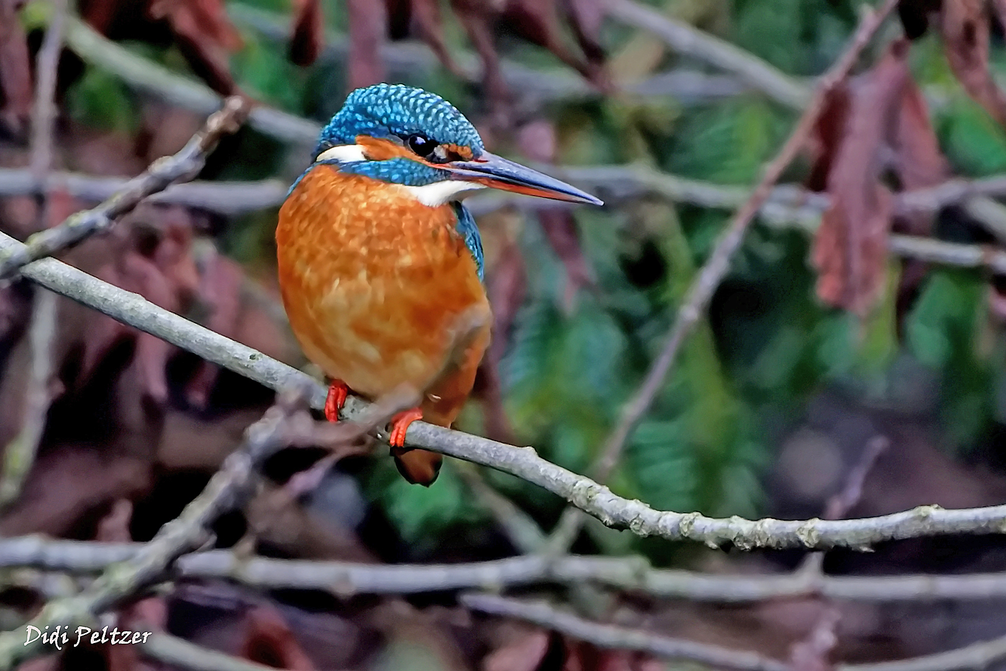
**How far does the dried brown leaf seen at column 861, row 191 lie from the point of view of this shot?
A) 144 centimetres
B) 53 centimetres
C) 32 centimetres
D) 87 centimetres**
B)

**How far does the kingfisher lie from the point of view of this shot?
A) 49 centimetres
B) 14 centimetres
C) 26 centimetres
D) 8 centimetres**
A)

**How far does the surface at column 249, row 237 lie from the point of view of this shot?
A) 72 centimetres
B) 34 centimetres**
A)

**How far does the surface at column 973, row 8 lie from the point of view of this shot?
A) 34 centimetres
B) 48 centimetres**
B)

